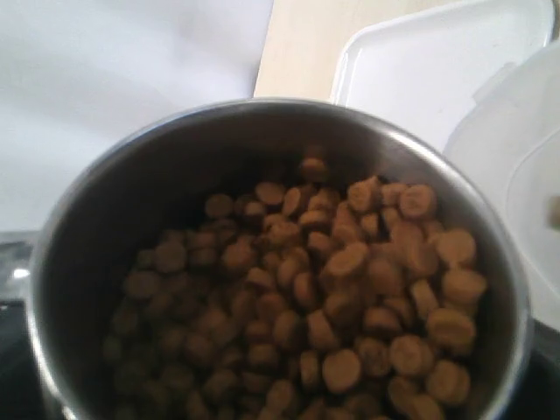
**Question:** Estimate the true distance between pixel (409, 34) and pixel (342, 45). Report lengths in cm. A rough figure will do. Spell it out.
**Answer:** nine centimetres

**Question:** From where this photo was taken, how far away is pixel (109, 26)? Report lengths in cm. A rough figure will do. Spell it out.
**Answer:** forty-eight centimetres

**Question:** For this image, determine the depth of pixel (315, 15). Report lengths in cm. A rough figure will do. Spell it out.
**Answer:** fifty centimetres

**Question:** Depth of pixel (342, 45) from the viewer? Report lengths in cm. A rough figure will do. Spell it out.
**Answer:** forty-five centimetres

